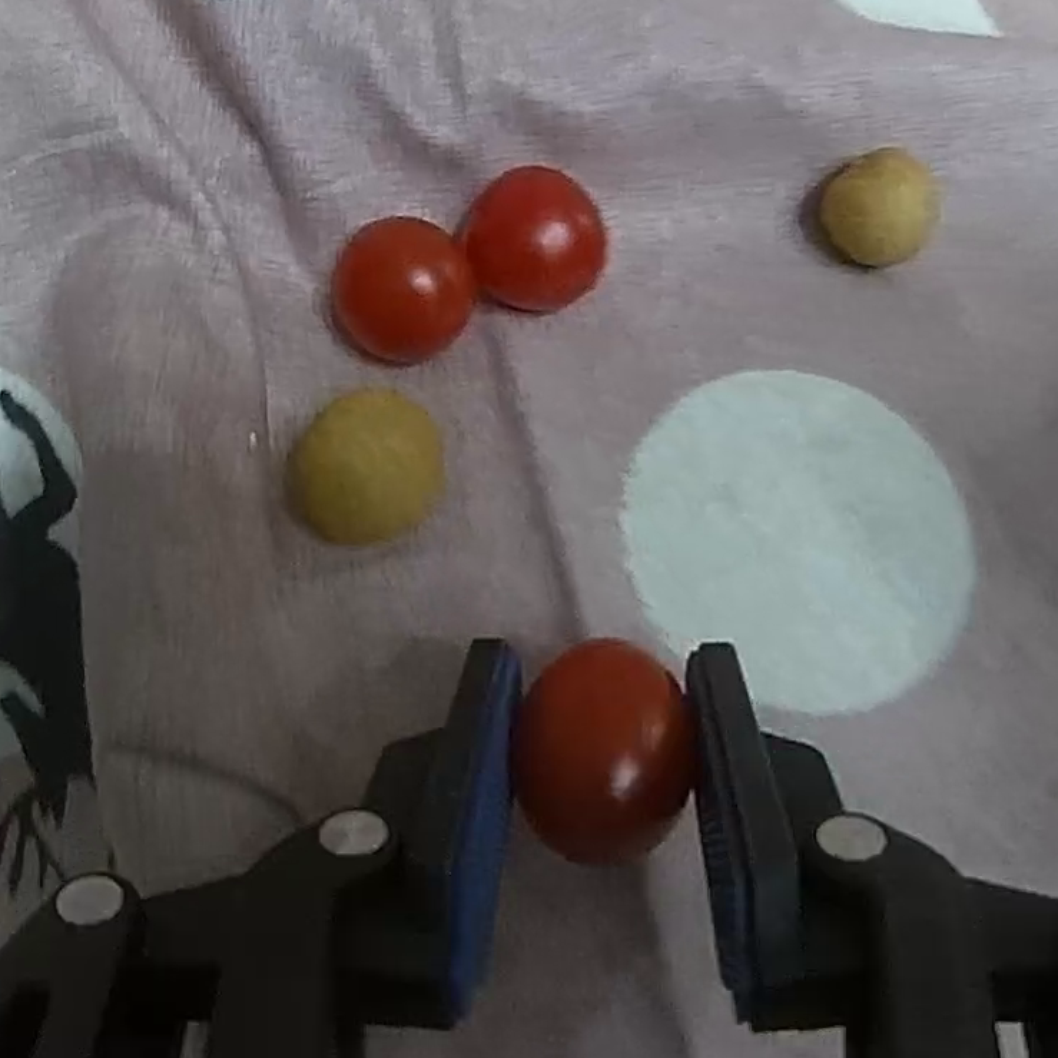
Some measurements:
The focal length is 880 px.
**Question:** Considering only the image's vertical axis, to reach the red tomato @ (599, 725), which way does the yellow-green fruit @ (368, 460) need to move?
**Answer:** down

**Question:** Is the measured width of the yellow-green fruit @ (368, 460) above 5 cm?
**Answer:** No.

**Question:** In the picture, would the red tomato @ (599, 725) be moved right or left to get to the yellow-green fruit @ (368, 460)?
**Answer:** left

